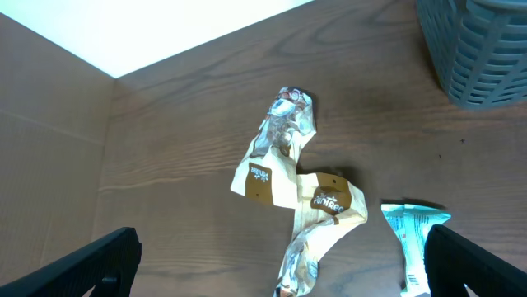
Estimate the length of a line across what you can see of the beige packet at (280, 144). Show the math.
Actual span ~ 21.8 cm
Opposite edges: (261, 202), (299, 89)
Apparent span = sqrt((299 - 261)**2 + (202 - 89)**2) = 119 px
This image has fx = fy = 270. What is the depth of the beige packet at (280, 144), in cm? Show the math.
Distance = focal length * actual span / apparent span = 270 * 21.8 / 119 = 49.5 cm
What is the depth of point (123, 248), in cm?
8.8
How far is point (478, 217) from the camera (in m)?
0.36
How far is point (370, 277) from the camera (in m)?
0.39
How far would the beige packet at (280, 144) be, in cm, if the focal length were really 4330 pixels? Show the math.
Distance = focal length * actual span / apparent span = 4330 * 21.8 / 119 = 793.2 cm
